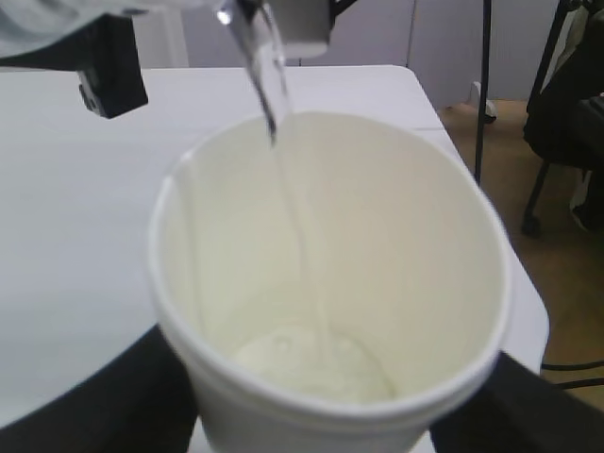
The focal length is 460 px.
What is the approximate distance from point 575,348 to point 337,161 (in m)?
1.123

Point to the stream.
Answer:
[282,142]

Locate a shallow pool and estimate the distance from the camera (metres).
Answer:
(310, 363), 0.141 metres

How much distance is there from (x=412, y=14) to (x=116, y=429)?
1559 mm

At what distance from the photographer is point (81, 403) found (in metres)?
0.074

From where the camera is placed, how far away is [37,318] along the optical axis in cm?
24.9

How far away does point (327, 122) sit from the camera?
11.1 centimetres

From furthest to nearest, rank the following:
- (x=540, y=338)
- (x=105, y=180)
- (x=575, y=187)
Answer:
(x=575, y=187), (x=105, y=180), (x=540, y=338)

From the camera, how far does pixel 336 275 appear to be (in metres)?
0.137

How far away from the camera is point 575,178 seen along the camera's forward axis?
154.2cm

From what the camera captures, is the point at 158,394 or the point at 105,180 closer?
the point at 158,394

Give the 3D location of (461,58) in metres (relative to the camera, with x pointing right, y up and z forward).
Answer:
(0.536, 0.514, 1.569)

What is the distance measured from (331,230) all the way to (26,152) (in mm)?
363

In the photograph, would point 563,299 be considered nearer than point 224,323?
No

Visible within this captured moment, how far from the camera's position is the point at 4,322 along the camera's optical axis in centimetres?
24.6

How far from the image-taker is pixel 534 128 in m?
1.084

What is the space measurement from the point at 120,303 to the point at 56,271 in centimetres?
5.3

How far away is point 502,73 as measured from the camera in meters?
1.647

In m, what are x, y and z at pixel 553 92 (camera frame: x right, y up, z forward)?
(0.566, 0.266, 1.055)
